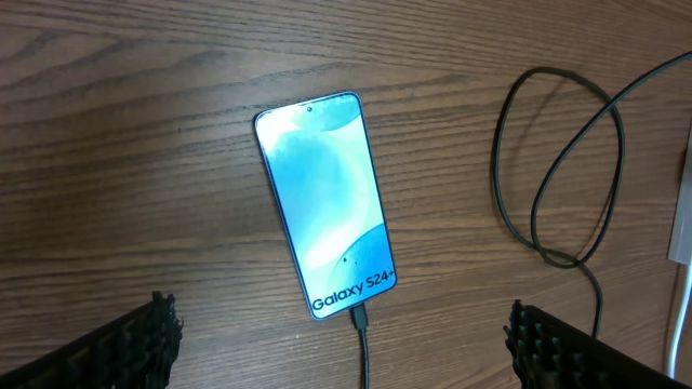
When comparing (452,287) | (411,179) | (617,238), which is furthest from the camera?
(617,238)

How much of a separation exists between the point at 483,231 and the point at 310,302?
0.172 metres

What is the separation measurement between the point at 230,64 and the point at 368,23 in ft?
0.332

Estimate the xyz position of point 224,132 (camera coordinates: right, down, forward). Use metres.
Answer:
(-0.079, -0.040, 0.225)

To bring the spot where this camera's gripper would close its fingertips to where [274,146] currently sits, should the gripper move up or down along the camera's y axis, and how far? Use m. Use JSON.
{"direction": "up", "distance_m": 0.066}

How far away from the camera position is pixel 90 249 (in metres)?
0.208

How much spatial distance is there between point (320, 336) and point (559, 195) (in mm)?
274

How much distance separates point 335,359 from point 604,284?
34.1cm

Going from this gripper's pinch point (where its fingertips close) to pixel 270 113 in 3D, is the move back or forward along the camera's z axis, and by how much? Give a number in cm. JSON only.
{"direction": "forward", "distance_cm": 13.1}

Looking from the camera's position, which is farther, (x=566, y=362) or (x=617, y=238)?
(x=617, y=238)

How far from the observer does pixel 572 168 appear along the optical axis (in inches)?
14.02

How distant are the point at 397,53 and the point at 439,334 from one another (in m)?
0.249

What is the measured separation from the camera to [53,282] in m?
0.203

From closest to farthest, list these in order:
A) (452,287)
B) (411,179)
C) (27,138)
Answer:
1. (27,138)
2. (411,179)
3. (452,287)

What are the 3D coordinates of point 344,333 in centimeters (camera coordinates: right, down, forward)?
(-0.2, 11.3, 28.5)

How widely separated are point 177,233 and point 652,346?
0.616 meters

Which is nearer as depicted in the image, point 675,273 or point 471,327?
point 471,327

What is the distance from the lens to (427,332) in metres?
0.319

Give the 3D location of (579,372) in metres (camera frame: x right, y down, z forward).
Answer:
(0.046, 0.035, 0.069)

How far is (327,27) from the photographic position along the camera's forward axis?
0.239m

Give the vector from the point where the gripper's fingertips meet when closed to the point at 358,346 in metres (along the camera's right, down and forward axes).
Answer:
(0.011, 0.093, 0.198)

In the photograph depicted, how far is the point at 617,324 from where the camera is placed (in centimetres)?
43.8

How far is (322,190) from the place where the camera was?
24.8 cm

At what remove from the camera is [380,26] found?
25.3 centimetres

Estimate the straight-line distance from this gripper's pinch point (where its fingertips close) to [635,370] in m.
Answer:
0.062

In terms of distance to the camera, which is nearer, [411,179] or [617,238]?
[411,179]

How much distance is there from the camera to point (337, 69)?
246mm
